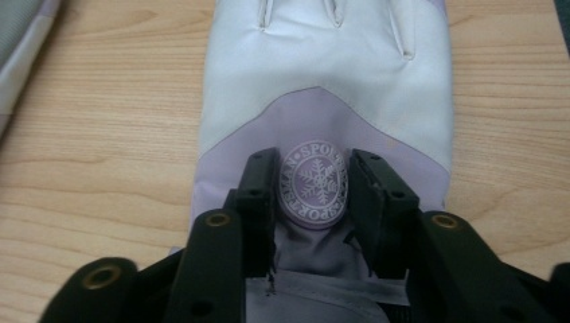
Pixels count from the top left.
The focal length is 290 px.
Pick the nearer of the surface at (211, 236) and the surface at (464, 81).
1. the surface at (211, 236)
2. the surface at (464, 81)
1
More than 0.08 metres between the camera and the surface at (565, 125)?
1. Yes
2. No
1
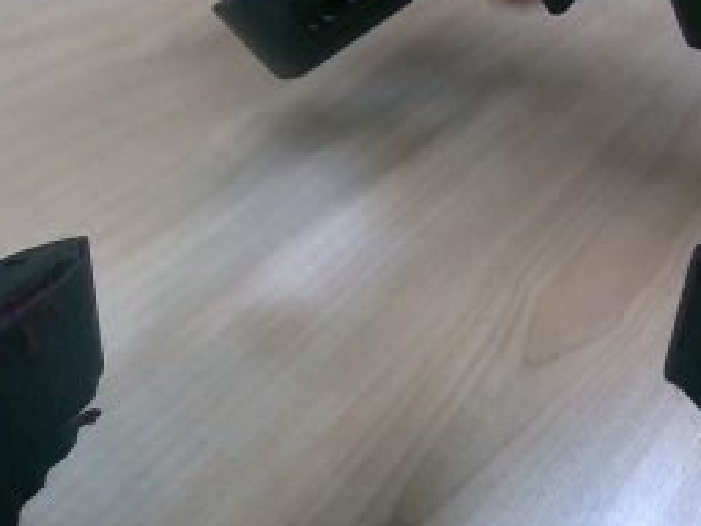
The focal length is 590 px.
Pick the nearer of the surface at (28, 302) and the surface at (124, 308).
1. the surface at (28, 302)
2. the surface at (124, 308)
1
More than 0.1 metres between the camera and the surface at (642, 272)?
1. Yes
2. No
1
